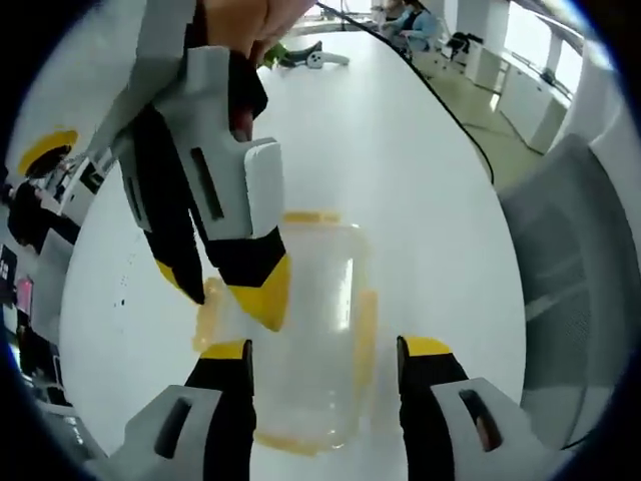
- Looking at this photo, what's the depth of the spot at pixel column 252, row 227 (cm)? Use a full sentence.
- From the viewpoint of this photo, the spot at pixel column 252, row 227 is 6.8 cm away.
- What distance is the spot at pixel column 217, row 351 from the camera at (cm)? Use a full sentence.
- The scene depth at the spot at pixel column 217, row 351 is 8.1 cm.
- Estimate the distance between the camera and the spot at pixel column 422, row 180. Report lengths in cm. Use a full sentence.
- The spot at pixel column 422, row 180 is at a depth of 26.1 cm.
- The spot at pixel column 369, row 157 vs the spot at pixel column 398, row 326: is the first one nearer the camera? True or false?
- false
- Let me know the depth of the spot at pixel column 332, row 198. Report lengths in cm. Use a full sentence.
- The spot at pixel column 332, row 198 has a depth from the camera of 26.2 cm.
